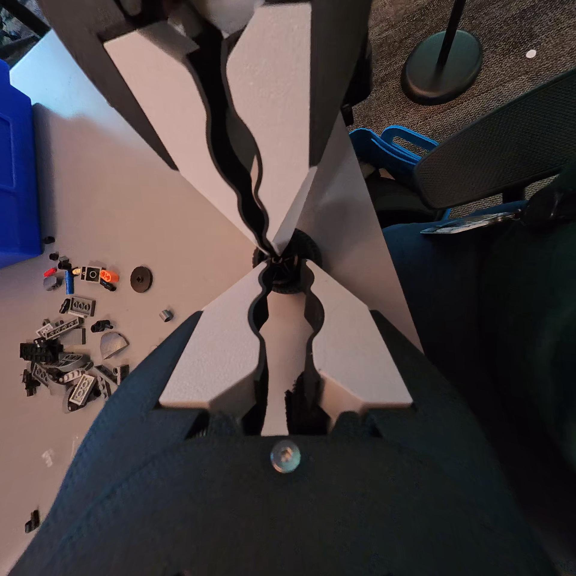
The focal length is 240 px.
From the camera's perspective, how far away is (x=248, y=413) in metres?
0.174

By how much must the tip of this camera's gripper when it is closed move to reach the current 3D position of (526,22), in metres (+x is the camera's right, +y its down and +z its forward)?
(0.768, -0.838, 0.625)

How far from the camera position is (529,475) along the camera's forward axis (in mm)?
224

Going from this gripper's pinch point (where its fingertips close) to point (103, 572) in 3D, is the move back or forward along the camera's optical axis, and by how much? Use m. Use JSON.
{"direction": "back", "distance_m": 0.115}

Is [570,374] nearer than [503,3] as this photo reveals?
Yes

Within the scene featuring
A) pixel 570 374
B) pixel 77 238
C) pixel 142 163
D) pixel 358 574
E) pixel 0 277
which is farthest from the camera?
pixel 0 277

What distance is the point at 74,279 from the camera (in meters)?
0.248

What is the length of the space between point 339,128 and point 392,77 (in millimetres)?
1066

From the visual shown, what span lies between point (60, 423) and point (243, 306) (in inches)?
11.55

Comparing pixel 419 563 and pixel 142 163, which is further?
pixel 142 163

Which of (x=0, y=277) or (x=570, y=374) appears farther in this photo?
(x=0, y=277)

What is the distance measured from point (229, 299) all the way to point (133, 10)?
8.8cm

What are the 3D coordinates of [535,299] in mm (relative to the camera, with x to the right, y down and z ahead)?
(178, 8, 174)

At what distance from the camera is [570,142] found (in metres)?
0.246

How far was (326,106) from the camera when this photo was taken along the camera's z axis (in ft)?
0.241

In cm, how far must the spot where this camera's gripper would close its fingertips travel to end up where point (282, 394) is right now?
9.4

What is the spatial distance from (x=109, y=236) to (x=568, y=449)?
0.396m

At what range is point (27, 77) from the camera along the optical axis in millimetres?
288

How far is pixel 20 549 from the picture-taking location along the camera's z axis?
0.856 ft

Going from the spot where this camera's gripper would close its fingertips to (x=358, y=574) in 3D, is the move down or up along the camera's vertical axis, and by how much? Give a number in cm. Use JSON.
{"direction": "down", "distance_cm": 5.8}

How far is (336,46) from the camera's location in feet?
0.205

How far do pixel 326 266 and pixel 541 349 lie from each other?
0.522ft

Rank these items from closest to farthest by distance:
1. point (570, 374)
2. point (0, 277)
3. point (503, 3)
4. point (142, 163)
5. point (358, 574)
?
point (358, 574)
point (570, 374)
point (142, 163)
point (0, 277)
point (503, 3)

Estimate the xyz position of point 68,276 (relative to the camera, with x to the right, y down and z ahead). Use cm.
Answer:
(-22.2, -1.2, 24.5)

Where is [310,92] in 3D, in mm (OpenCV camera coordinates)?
(7, -58, 72)

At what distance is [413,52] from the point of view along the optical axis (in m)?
0.850

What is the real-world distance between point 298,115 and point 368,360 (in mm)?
80
